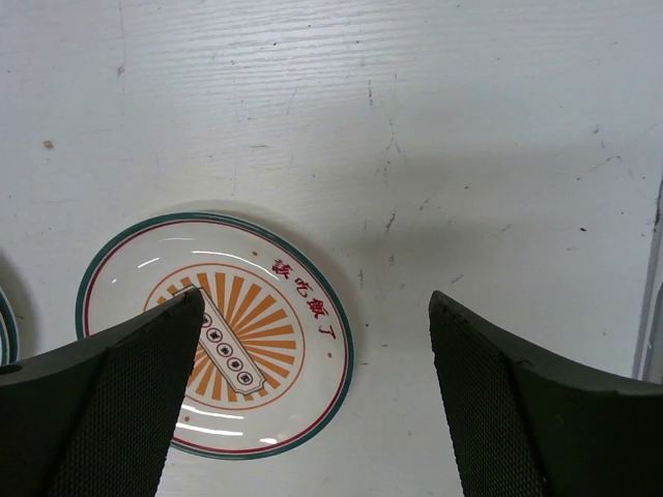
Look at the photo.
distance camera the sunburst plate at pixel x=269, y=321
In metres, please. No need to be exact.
About 0.30 m

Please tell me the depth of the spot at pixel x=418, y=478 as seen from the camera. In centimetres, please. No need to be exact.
About 34 cm

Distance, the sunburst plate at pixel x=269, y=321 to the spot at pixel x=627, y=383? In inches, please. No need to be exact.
About 10 in

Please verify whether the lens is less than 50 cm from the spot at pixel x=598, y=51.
Yes

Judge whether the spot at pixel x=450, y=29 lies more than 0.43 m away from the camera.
No

